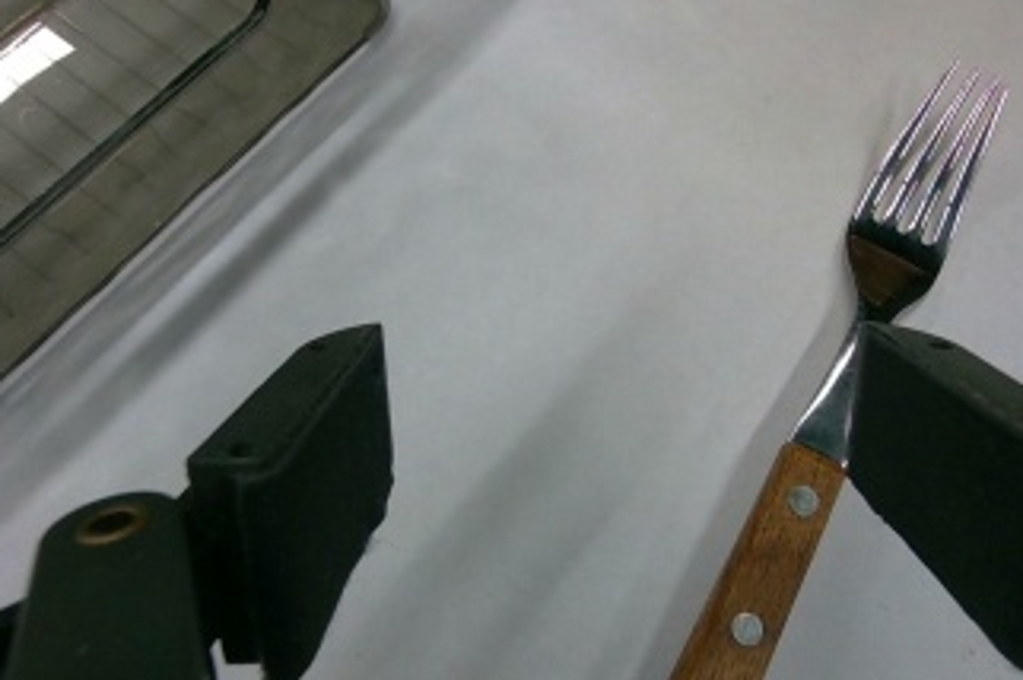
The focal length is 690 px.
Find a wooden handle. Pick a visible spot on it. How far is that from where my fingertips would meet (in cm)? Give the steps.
Where the fingertips would meet: at (623, 364), depth ≈ 11.4 cm
Wooden handle: at (741, 627), depth ≈ 13.0 cm
Forward = object depth - fingertip depth = 13.0 - 11.4 = 1.6 cm
Right of the fingertips ≈ 2.4 cm
Down from the fingertips ≈ 5.1 cm
Straight-line distance = √(forward² + right² + down²) = √(1.6² + 2.4² + 5.1²) = 5.9 cm
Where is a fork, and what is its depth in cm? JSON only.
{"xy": [903, 220], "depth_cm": 17.2}
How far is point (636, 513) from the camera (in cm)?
14.6
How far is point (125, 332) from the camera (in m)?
0.156
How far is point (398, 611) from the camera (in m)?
0.138
